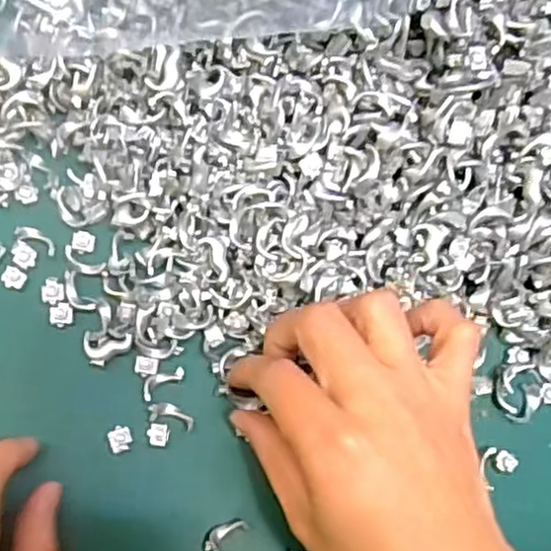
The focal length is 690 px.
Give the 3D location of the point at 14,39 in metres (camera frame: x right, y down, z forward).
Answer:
(-0.112, -0.098, 0.303)

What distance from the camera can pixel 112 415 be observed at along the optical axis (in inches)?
10.62

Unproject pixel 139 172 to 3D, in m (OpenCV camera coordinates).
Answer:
(-0.057, -0.041, 0.293)

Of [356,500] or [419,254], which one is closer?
[356,500]

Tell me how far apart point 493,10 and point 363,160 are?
0.225 ft

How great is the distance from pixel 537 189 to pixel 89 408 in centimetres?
20.3

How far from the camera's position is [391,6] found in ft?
1.031

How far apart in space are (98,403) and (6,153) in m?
0.109

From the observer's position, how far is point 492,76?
1.031 ft

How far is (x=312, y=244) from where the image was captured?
29.9 centimetres

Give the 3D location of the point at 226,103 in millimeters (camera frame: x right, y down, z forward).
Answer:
(-22, -68, 304)

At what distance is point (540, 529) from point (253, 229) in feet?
0.592

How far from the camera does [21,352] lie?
26.9 centimetres

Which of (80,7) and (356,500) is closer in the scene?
(356,500)

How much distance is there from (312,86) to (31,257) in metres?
0.136

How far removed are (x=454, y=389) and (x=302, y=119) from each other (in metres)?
0.131

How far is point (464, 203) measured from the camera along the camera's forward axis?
31.8 centimetres

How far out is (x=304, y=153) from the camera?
300mm

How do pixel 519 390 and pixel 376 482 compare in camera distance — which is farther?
pixel 519 390

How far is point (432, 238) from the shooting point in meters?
0.312

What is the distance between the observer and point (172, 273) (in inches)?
11.43
